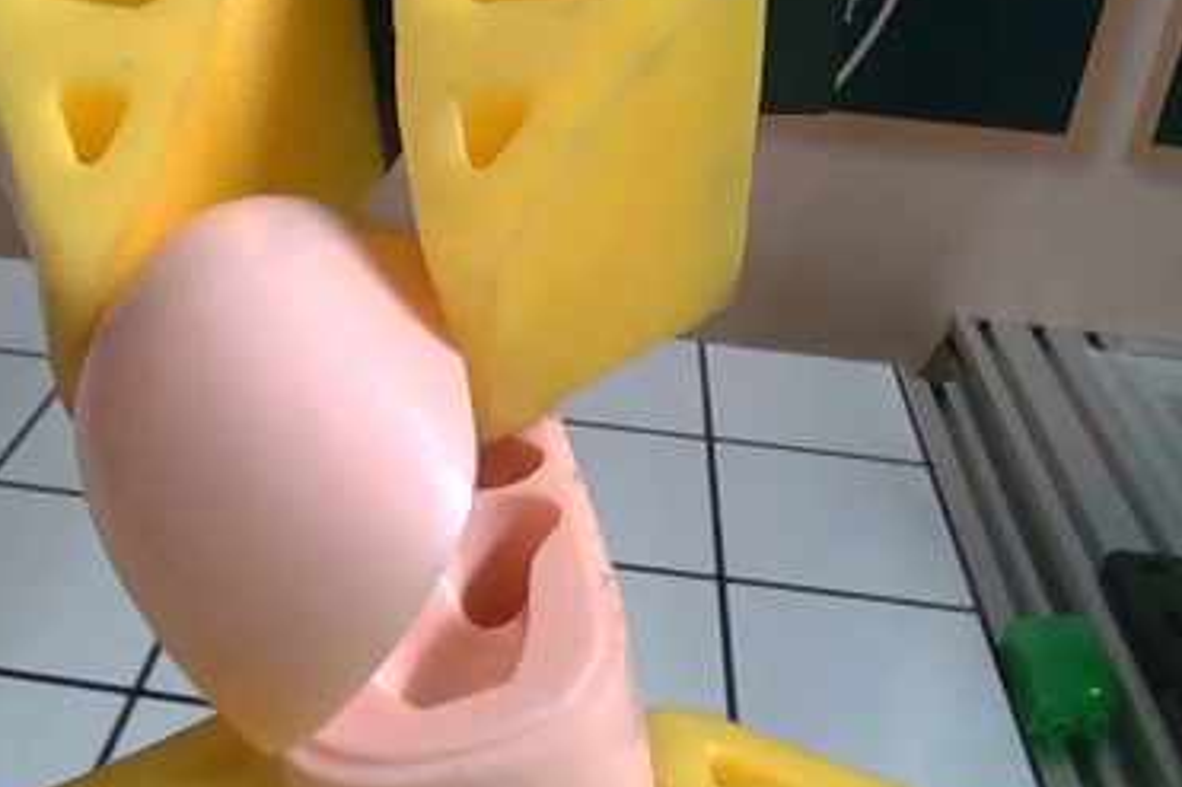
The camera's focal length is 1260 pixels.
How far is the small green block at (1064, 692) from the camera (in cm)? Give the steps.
Real span ≈ 4.3 cm
Edge pixels: (1043, 616), (1078, 739)
Span in pixels = √((1078 − 1043)² + (739 − 616)²) = 128 px
Distance from the camera = focal length × real span ÷ span in pixels = 1260 × 4.3 ÷ 128 = 42.3 cm
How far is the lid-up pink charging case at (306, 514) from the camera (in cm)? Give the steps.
Real span ≈ 2.7 cm
Edge pixels: (192, 220), (370, 677)
Span in pixels = √((370 − 192)² + (677 − 220)²) = 490 px
Distance from the camera = focal length × real span ÷ span in pixels = 1260 × 2.7 ÷ 490 = 6.9 cm
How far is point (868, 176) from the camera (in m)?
0.680
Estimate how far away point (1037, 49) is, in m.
0.638
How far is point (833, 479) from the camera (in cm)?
55.8
